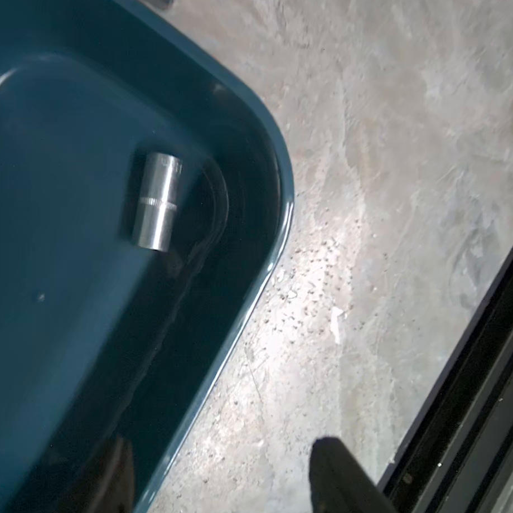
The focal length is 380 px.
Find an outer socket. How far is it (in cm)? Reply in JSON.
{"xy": [159, 188], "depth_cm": 19.9}
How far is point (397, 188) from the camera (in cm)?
24.3
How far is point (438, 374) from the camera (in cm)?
25.4
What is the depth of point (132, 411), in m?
0.203
